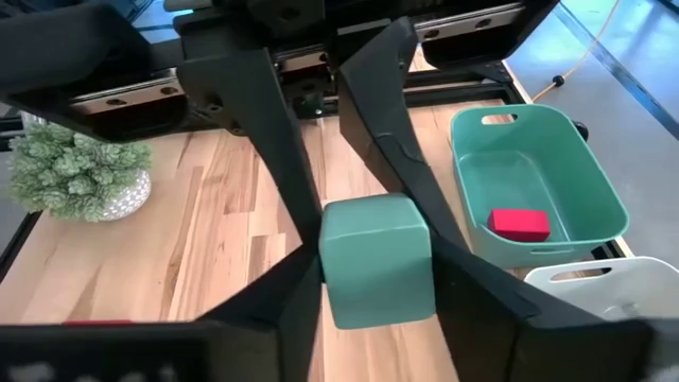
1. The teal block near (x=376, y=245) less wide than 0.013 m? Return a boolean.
False
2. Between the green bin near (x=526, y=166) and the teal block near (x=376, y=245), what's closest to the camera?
The teal block
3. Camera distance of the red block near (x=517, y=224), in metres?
Roughly 0.390 m
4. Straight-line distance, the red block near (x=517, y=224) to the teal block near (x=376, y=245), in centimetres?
Roughly 35.1 cm
